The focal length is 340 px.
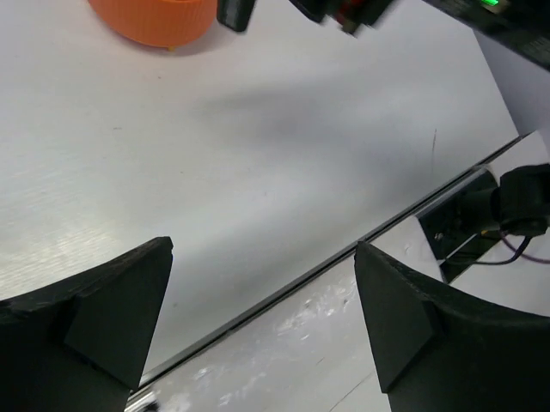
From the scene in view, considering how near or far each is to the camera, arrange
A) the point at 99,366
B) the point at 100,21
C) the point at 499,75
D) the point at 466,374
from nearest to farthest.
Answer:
the point at 466,374
the point at 99,366
the point at 100,21
the point at 499,75

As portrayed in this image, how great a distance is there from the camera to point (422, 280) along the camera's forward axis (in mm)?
96

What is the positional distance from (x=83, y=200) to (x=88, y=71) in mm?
138

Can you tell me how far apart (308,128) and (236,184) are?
0.13 meters

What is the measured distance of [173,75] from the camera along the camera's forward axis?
38.7 centimetres

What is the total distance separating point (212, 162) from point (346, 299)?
0.24 metres

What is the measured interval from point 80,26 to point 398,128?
17.15 inches

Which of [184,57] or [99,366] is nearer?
[99,366]

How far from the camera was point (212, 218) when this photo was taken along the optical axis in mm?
380

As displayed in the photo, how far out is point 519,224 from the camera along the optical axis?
16.92 inches

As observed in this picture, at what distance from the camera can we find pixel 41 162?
12.62 inches

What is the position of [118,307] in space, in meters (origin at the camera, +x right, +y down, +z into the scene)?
(-0.047, 0.029, 0.100)

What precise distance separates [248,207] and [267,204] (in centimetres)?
2.5

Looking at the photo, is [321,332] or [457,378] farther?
[321,332]

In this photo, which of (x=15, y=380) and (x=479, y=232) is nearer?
(x=15, y=380)

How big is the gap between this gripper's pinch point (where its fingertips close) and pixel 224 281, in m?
0.24

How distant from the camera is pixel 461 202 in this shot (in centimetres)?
52.7

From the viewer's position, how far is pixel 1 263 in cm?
29.6

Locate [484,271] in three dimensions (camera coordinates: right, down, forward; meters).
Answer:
(0.345, 0.103, 0.552)

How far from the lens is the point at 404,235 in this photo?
486mm

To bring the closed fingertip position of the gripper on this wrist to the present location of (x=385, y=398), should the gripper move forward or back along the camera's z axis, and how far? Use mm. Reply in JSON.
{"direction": "back", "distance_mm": 43}

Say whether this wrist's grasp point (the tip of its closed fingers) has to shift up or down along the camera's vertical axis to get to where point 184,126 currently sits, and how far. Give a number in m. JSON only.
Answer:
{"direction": "up", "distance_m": 0.111}

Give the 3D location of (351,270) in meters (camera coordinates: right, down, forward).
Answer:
(0.099, 0.080, 0.440)

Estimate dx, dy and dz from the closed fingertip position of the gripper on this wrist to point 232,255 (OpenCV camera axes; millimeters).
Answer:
(-42, 36, 233)

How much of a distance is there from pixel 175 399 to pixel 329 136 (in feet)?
1.19

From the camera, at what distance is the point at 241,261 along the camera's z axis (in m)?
0.39

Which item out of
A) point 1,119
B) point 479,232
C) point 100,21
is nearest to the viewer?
point 1,119
